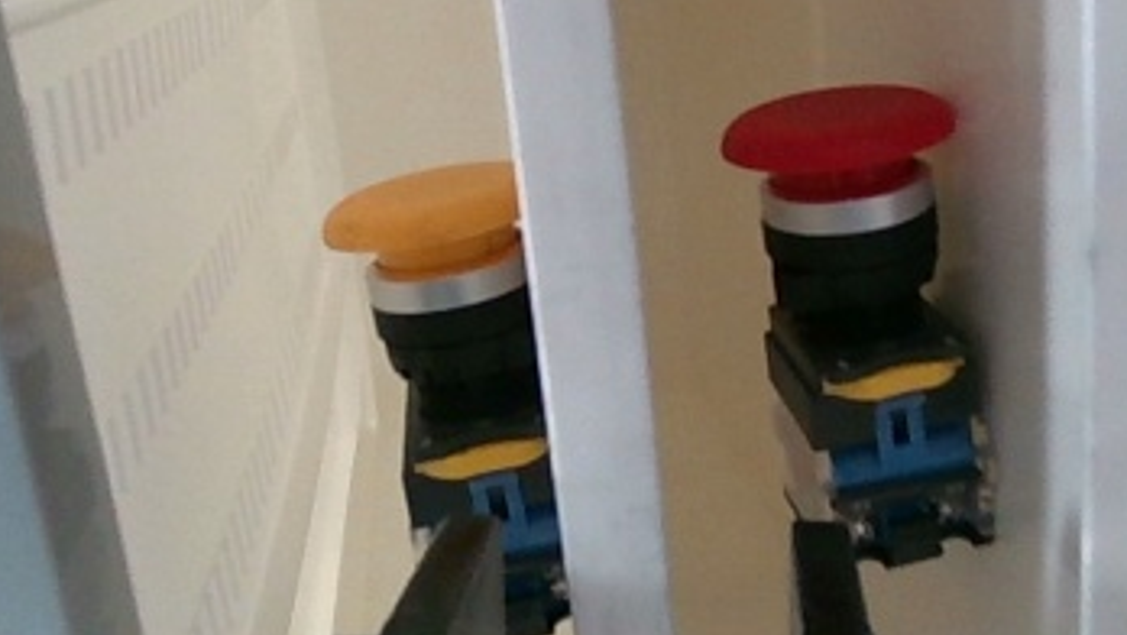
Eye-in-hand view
the red-capped button maximum length: 3.5cm
